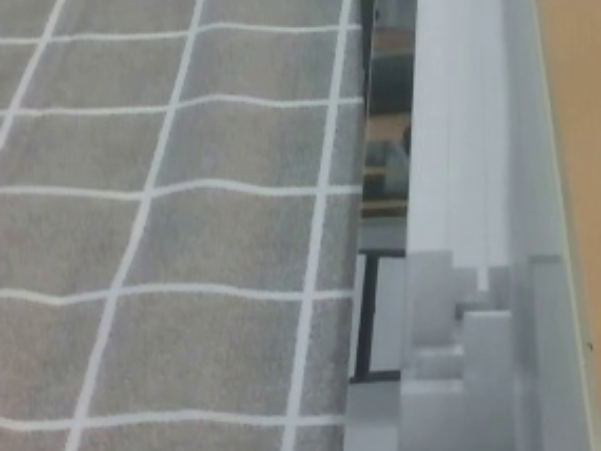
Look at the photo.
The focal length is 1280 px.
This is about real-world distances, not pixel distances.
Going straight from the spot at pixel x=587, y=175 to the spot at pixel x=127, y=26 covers 0.20 meters.
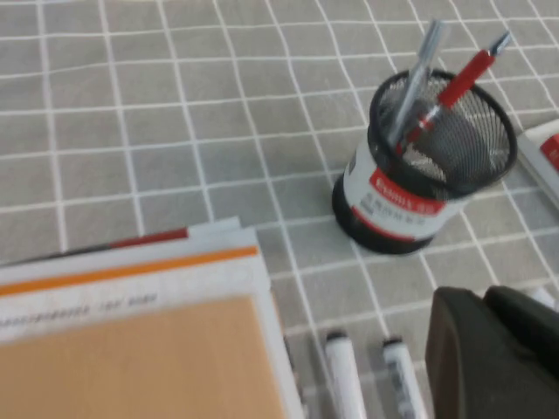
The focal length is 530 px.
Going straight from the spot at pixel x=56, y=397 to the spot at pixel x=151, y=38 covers 0.32 meters.
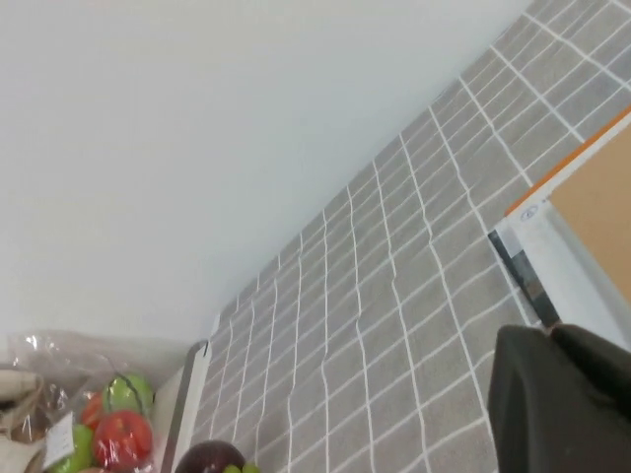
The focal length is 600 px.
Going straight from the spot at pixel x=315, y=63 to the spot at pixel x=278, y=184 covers 0.17 meters.
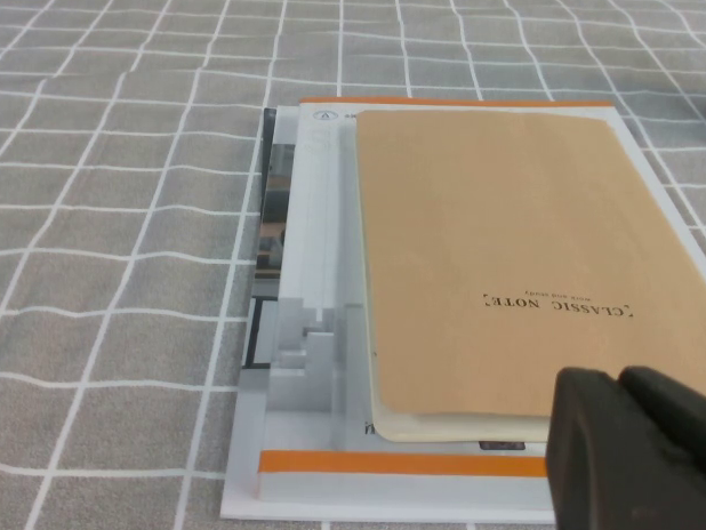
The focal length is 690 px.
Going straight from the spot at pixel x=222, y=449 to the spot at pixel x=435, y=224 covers 0.13 meters.
